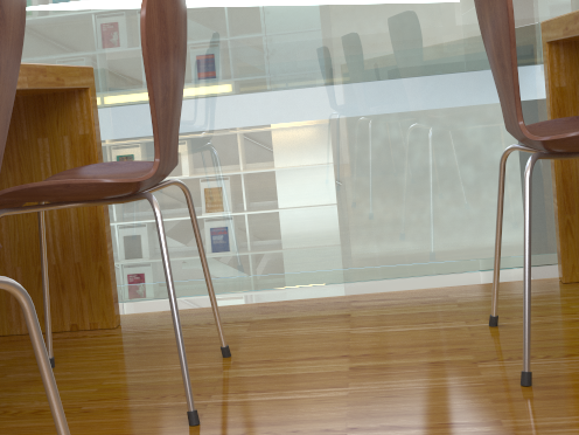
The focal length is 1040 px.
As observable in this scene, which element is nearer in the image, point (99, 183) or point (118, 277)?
point (99, 183)

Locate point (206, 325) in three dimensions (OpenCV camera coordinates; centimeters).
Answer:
(-19, 24, 233)

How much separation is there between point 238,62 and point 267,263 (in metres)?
0.49

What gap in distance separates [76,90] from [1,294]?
509mm

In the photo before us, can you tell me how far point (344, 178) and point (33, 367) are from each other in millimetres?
859

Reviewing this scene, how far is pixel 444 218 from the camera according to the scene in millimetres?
2493

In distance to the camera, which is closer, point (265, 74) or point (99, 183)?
point (99, 183)

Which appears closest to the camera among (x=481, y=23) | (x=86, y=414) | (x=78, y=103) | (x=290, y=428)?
(x=290, y=428)

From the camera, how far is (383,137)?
97.1 inches

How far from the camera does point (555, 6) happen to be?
2438 mm

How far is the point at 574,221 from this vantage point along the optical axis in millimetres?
2437

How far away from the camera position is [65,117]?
7.63 feet

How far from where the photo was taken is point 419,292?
249 cm

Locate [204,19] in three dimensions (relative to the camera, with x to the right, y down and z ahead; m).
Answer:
(-0.20, -0.47, 2.43)

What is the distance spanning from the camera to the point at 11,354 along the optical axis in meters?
2.21

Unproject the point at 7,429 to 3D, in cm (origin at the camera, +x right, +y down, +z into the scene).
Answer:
(-47, 35, 169)

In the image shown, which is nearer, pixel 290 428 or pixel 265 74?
pixel 290 428

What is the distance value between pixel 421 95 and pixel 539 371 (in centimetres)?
87

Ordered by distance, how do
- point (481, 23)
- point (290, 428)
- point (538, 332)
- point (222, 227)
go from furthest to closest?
1. point (222, 227)
2. point (538, 332)
3. point (481, 23)
4. point (290, 428)

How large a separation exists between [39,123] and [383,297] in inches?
35.5

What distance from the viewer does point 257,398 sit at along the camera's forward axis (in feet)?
5.77

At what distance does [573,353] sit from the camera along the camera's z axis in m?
1.87

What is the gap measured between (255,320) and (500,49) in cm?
89
